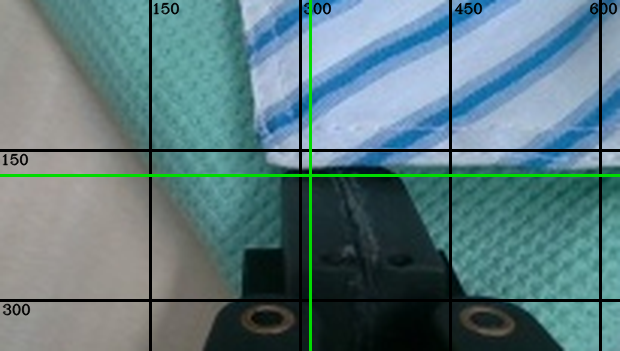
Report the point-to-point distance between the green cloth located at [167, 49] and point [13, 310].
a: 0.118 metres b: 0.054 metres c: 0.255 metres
b

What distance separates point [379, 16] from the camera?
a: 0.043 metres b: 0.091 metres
b

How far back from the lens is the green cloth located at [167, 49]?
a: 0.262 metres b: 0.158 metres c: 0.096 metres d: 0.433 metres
c

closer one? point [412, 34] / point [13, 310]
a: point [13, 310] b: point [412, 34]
b

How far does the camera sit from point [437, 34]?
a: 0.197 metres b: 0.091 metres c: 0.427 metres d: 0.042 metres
b

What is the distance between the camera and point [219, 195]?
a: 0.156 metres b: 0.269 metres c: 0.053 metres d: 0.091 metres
d

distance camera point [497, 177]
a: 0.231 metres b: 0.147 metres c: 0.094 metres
c

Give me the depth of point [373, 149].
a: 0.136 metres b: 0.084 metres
b

